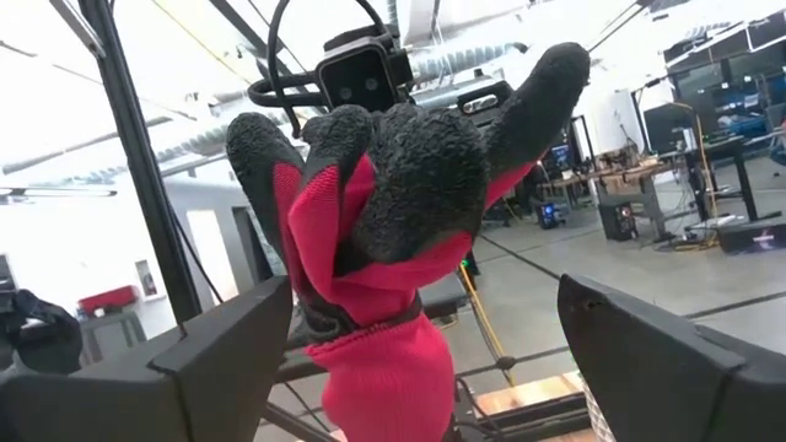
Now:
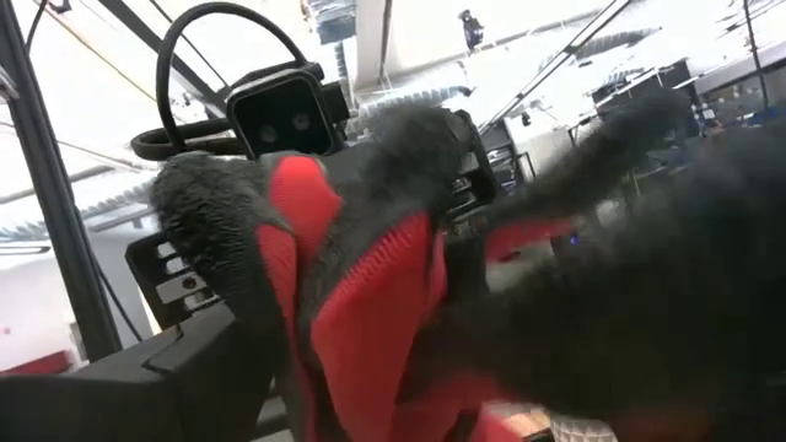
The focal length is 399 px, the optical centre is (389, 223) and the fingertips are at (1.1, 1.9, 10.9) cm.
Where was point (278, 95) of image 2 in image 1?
[354, 62]
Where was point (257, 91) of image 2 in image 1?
[338, 59]
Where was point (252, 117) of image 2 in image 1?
[334, 79]
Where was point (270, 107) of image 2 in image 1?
[348, 72]
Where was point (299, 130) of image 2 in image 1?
[369, 90]
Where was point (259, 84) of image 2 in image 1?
[341, 53]
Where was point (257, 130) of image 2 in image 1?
[337, 89]
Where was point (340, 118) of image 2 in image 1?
[404, 80]
